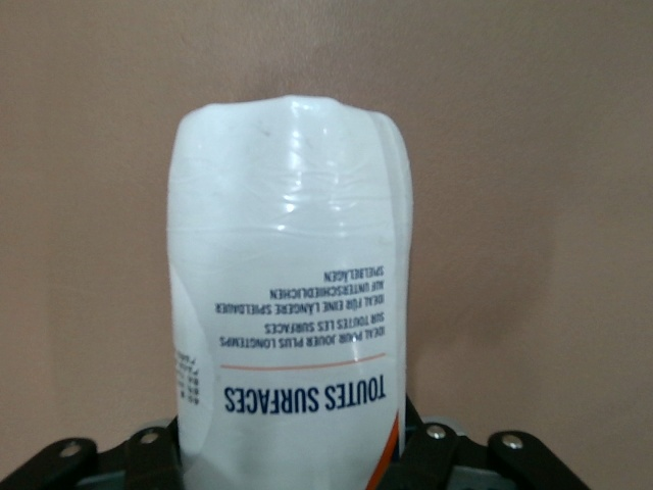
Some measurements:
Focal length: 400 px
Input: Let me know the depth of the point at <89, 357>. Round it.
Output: About 18 centimeters.
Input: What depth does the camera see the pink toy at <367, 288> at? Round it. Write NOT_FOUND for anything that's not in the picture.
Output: NOT_FOUND
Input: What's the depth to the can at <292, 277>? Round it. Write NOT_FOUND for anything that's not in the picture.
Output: Its depth is about 9 centimeters.
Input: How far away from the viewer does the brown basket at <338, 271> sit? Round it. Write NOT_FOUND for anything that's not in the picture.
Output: NOT_FOUND
